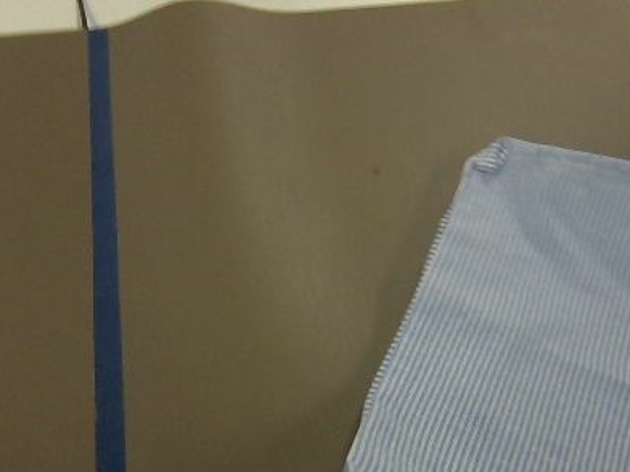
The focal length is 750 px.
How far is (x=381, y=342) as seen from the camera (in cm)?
28.8

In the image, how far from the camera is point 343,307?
29.8 cm

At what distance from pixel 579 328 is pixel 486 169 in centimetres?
8.9

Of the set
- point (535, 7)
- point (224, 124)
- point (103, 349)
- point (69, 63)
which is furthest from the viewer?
point (535, 7)

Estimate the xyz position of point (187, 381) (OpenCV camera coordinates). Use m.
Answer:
(-0.047, 0.054, 0.280)

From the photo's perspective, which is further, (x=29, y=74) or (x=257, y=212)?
(x=29, y=74)

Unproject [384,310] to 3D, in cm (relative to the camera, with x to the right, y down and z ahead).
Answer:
(2.8, 3.0, 29.8)

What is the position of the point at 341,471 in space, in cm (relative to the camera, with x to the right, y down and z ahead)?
(0.9, 8.2, 25.7)

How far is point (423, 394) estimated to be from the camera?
0.27 m

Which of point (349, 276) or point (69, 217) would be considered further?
point (69, 217)

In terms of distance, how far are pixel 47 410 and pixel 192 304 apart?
2.54 inches

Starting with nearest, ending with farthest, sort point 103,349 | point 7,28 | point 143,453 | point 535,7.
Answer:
point 143,453
point 103,349
point 535,7
point 7,28

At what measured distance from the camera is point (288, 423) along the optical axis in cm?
26.8

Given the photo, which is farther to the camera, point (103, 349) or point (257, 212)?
point (257, 212)

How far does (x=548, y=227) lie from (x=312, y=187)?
0.348ft

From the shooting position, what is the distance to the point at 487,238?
0.32 m

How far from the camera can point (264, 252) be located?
0.32m

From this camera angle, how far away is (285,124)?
36.3cm

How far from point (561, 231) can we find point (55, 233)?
0.705ft

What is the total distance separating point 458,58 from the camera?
1.291 feet

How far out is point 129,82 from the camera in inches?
14.95

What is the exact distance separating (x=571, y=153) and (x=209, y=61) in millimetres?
183

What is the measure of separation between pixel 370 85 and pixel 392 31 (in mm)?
45
